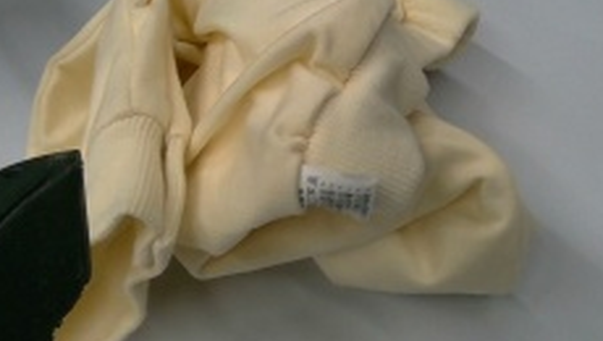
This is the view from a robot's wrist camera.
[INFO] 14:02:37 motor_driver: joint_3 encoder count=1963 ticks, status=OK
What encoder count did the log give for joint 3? 1963 ticks
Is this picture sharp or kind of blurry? It's rather soft and blurry, so fine details are hard to make out.
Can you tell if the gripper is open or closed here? I can't tell for sure, since only one dark piece shows at the left edge.
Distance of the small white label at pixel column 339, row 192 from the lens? 136 millimetres
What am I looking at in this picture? A crumpled, pale yellow piece of clothing with ribbed parts lies on a plain grey surface, with a dark object poking in from the left.
